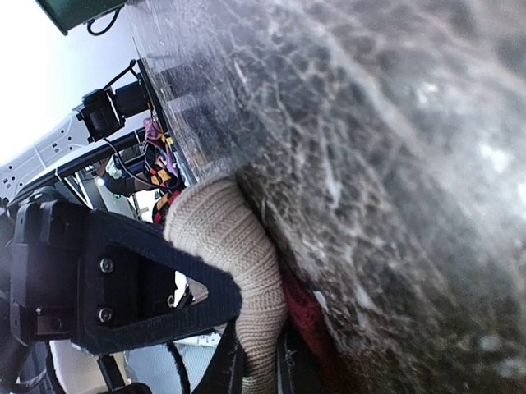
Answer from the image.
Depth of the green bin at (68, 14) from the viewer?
20 centimetres
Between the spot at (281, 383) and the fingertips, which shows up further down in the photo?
the spot at (281, 383)
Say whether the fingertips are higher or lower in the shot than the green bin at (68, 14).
lower
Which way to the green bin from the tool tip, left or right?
left
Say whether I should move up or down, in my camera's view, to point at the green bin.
up
